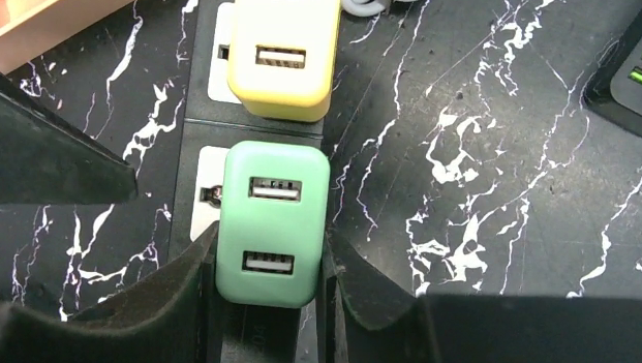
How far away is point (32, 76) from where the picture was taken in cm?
32.1

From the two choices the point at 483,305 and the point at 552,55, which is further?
the point at 552,55

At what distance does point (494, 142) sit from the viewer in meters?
0.256

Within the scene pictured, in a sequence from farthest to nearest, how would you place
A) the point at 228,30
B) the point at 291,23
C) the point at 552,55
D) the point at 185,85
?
1. the point at 185,85
2. the point at 552,55
3. the point at 228,30
4. the point at 291,23

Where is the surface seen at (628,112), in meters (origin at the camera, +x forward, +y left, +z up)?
(0.217, -0.145, 0.033)

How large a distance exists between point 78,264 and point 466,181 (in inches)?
11.04

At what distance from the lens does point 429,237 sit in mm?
268

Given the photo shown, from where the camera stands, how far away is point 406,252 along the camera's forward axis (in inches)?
10.69

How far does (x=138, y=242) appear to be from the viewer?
313 mm

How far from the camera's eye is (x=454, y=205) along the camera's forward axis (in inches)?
10.37

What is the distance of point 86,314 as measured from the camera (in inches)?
2.82

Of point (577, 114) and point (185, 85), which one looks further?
point (185, 85)

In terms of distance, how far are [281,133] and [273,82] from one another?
0.042 meters

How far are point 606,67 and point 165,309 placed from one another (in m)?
0.245

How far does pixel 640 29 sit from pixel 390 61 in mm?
120

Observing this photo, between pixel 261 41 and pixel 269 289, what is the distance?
0.195 ft

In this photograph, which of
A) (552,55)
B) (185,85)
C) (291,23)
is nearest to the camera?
(291,23)

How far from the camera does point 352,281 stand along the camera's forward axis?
0.304 feet

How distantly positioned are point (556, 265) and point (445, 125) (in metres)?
0.098

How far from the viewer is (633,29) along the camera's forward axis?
0.227 meters

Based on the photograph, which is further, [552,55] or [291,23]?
[552,55]

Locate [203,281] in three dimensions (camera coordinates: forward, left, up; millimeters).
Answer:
(105, 28, -24)

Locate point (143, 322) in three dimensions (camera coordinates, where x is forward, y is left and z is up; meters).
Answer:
(0.066, 0.027, -0.021)
